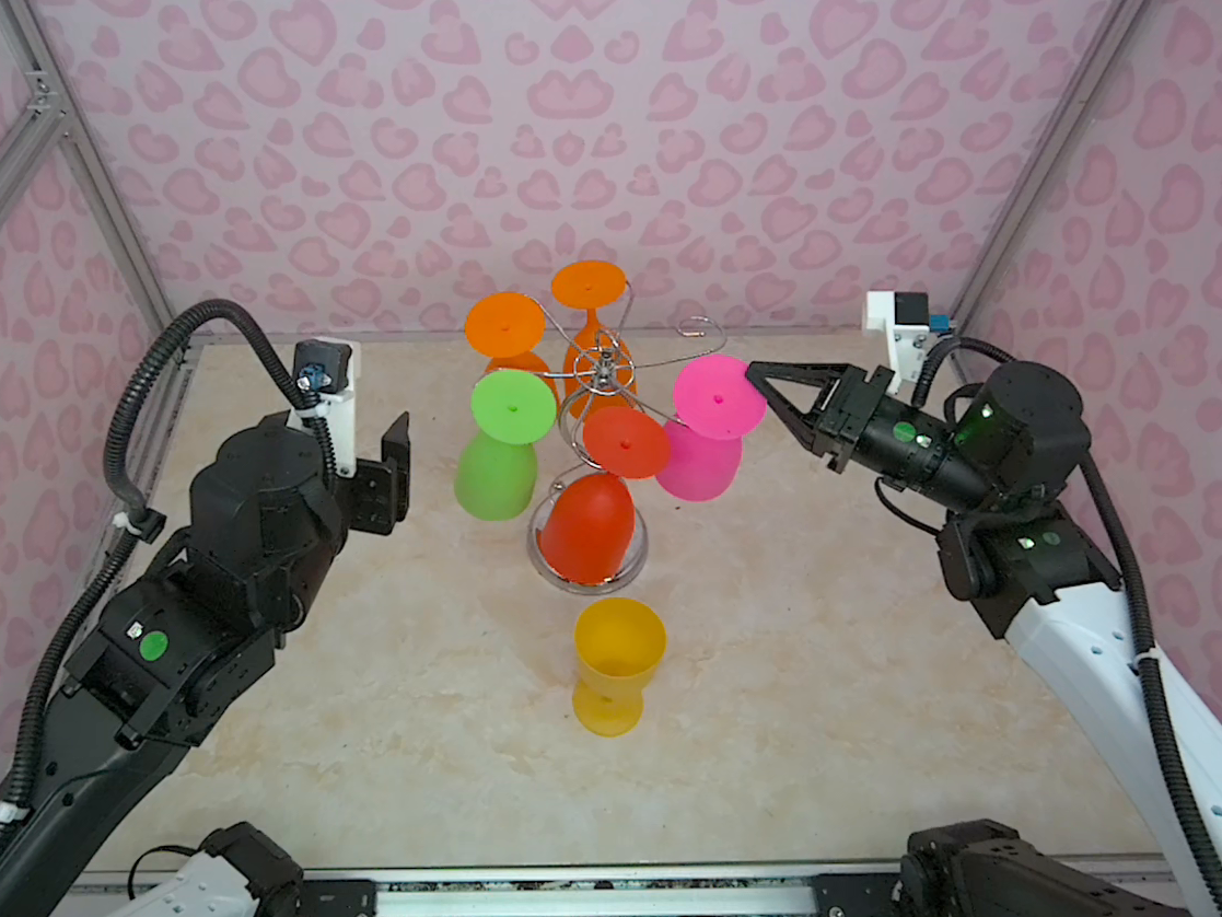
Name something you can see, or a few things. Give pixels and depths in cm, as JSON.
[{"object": "yellow plastic wine glass", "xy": [621, 641], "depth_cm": 76.8}, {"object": "green plastic wine glass", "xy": [512, 409], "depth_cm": 71.2}]
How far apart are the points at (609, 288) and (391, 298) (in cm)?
49.0
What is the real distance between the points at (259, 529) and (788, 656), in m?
0.681
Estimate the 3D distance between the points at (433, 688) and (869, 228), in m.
0.830
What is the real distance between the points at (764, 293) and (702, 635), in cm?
53.8
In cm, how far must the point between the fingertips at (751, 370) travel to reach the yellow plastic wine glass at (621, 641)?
28.4
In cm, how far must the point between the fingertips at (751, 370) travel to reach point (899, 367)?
11.1
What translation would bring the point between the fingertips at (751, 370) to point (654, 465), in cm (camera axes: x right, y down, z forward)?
-8.1, 7.7, -1.1
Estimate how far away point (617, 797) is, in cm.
82.5
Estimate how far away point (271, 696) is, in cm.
88.9
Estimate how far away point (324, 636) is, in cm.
93.7
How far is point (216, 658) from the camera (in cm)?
43.4
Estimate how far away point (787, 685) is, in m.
0.894
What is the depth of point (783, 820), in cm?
81.5
